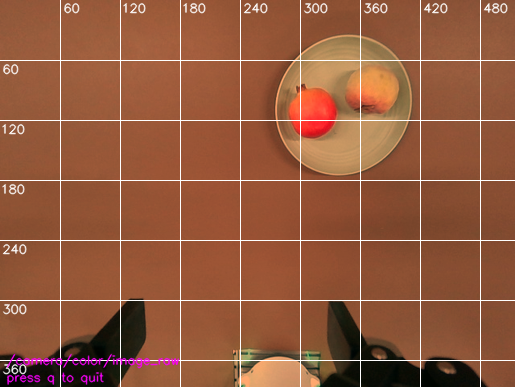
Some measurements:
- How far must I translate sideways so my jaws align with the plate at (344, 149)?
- 16.7 cm to the right
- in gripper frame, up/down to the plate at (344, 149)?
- 9.4 cm up
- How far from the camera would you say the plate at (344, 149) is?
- 55.6 cm
